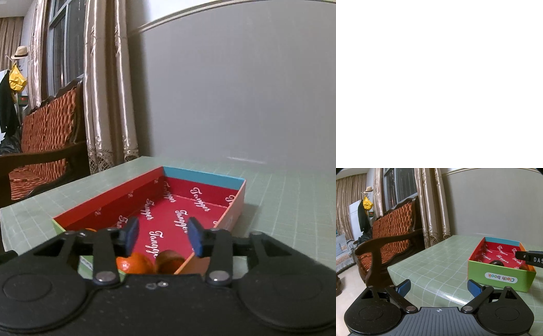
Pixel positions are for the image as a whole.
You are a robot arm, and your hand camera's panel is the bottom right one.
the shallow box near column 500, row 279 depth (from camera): 18 centimeters
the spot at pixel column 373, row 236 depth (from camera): 163 centimeters
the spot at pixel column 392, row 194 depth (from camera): 146 centimeters
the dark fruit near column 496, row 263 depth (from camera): 18 centimeters
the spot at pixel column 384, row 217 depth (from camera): 123 centimeters
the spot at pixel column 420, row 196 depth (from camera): 64 centimeters
